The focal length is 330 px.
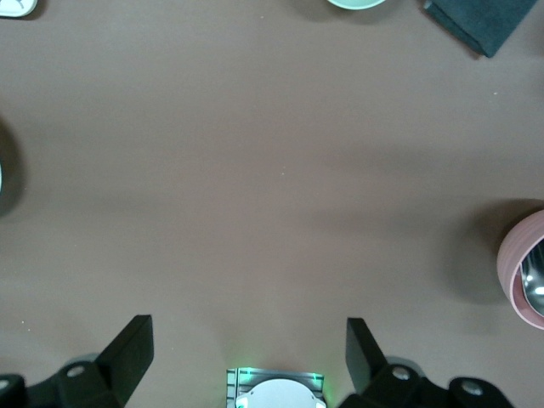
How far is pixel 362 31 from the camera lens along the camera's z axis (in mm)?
426

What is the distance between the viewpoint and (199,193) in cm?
51.6

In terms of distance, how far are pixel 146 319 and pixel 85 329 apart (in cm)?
60.2

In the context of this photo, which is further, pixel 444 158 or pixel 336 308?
pixel 336 308

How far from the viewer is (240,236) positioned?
0.544 metres

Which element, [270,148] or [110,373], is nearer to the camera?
[110,373]

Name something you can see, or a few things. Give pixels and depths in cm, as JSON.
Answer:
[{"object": "pink bowl", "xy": [523, 272], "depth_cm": 48.6}]

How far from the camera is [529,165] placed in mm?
487

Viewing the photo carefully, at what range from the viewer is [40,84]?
460 millimetres

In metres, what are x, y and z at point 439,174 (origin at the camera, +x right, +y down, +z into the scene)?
(0.250, -0.047, 0.496)

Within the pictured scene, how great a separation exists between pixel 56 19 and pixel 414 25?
0.468 meters

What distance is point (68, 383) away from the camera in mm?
99

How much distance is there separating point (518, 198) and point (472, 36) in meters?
0.261

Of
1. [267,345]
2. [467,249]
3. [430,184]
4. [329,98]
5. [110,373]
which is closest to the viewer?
[110,373]

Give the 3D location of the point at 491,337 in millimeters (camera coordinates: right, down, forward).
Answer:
(408, 247, 611)

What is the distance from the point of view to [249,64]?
17.50 inches

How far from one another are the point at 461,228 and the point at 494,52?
0.260 meters

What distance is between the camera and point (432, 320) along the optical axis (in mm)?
600
